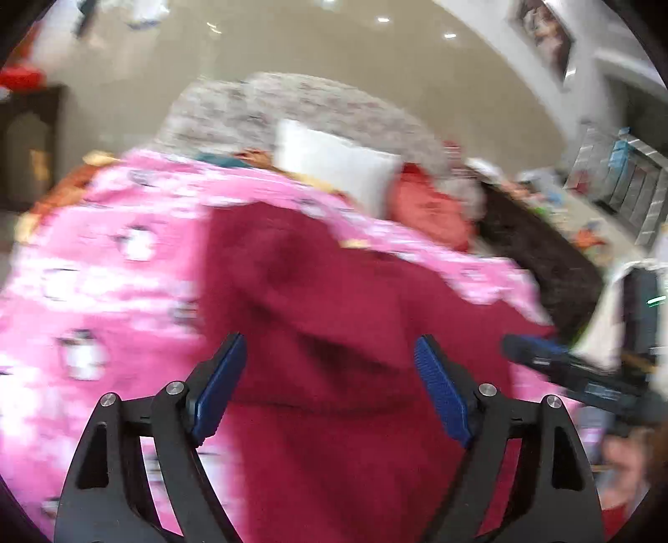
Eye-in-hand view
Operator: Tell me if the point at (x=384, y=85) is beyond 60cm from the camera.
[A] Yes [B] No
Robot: A
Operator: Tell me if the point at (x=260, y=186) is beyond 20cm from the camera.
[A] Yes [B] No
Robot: A
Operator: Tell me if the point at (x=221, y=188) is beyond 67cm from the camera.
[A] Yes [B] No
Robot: B
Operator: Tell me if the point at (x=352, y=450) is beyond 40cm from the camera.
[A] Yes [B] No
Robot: B
